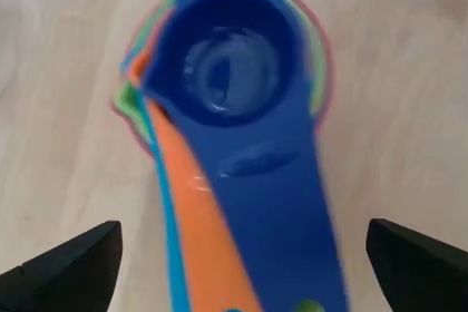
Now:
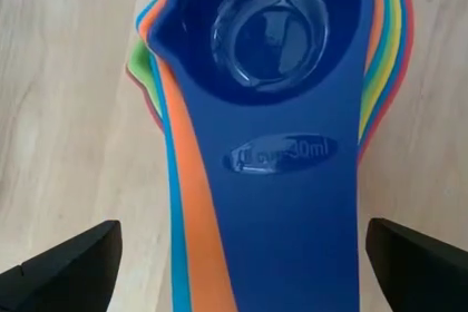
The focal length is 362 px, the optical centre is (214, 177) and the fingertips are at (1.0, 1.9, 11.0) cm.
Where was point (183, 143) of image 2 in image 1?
[177, 166]
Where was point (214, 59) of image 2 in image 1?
[189, 90]
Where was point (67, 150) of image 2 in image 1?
[37, 156]
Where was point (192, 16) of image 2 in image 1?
[170, 61]
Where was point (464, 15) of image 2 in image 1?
[374, 66]
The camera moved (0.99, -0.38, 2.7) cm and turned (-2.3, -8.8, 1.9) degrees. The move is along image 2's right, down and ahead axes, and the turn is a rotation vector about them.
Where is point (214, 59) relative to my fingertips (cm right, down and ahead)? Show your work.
In image 1: (189, 90)
Lens distortion: small
Corrected for the turn = (189, 90) rotated by (2.3, 8.8, -1.9) degrees = (242, 74)
Shift in x = 242 - 214 = 28 px
Pixels from centre = 242 - 214 = 28 px
Depth = (focal length * move right - pixels from centre * move ahead) / shift = (362 * 0.99 - 28 * 2.7) / 28 = (358.38 - 75.6) / 28 = 282.78 / 28 = 10.1 cm
Right of the camera = (x - centre x) * depth / focal length = (214 - 214) * 10.1 / 362 = 0.0 cm
Down from the camera = (y - centre y) * depth / focal length = (59 - 177) * 10.1 / 362 = -3.3 cm
From the fingertips = (right, down, depth) - fingertips = (0.0, -3.3, 10.1) - (1.0, 1.9, 11.0) = (-1.0, -5.2, -0.9) cm
Is that point where the fingertips would close? no
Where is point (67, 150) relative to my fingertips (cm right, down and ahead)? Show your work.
In image 1: (37, 156)
Lens distortion: small
Corrected for the turn = (37, 156) rotated by (2.3, 8.8, -1.9) degrees = (100, 148)
Shift in x = 100 - 67 = 33 px
Pixels from centre = 100 - 214 = -114 px
Depth = (focal length * move right - pixels from centre * move ahead) / shift = (362 * 0.99 - (-114) * 2.7) / 33 = (358.38 - (-307.8)) / 33 = 666.18 / 33 = 20.2 cm
Right of the camera = (x - centre x) * depth / focal length = (67 - 214) * 20.2 / 362 = -8.2 cm
Down from the camera = (y - centre y) * depth / focal length = (150 - 177) * 20.2 / 362 = -1.5 cm
From the fingertips = (right, down, depth) - fingertips = (-8.2, -1.5, 20.2) - (1.0, 1.9, 11.0) = (-9.2, -3.4, 9.2) cm
Is that point where the fingertips would close? no
